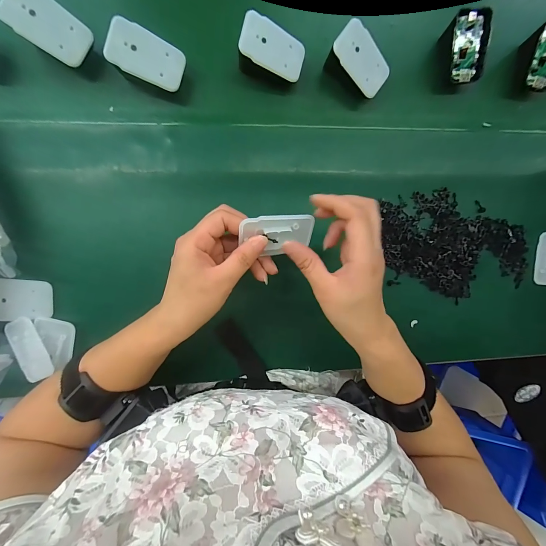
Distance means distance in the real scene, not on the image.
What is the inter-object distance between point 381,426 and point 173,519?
0.541 ft

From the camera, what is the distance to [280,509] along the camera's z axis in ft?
0.541

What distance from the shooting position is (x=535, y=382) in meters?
0.546

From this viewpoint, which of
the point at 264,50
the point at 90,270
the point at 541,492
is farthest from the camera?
the point at 541,492

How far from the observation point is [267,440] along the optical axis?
0.607 ft

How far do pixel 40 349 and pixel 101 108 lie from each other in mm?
270

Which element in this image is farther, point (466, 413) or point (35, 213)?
point (466, 413)

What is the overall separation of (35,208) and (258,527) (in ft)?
1.145

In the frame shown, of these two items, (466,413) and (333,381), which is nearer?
(333,381)

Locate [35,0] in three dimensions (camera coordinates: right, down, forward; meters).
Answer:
(-0.215, -0.246, 0.251)

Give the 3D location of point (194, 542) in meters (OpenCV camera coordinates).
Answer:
(-0.040, 0.138, 0.142)

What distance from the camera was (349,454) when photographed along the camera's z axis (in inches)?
7.51

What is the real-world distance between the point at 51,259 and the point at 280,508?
32.0cm

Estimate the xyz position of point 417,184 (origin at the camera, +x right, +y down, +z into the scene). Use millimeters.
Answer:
(179, -109, 344)

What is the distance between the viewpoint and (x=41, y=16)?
0.256 meters

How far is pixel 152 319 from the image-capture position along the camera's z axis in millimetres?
236

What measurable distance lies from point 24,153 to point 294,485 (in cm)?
38.9

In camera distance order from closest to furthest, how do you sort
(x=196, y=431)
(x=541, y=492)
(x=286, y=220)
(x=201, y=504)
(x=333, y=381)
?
(x=201, y=504)
(x=196, y=431)
(x=286, y=220)
(x=333, y=381)
(x=541, y=492)

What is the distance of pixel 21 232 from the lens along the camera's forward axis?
290mm

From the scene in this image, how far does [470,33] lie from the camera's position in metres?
0.308

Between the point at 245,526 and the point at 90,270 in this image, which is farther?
the point at 90,270

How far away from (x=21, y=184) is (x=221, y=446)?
1.063 feet

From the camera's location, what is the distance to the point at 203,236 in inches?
8.99
